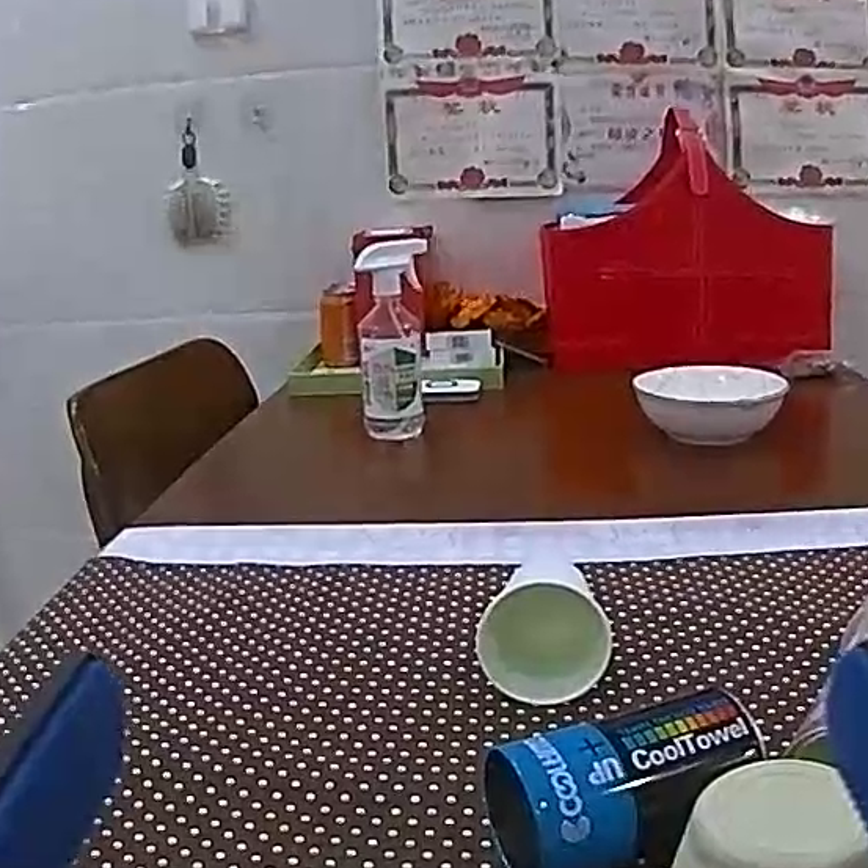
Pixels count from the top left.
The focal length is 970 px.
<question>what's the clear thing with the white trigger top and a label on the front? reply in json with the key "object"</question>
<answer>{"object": "spray bottle"}</answer>
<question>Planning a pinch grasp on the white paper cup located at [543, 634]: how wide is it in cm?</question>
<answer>Best guess: 7.7 centimetres.</answer>
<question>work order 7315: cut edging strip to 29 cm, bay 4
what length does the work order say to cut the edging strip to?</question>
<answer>29 cm</answer>
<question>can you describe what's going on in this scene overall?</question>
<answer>it's a dining-type table against a light wall with certificates on it, and the near part of the table has a dark dotted cover. there are cups and a printed cylinder up close, with a bowl, a spray bottle, a tray of odds and ends and a red carrier further back. a brown chair sits off to the left, and blue gripper tips show at the bottom edges.</answer>
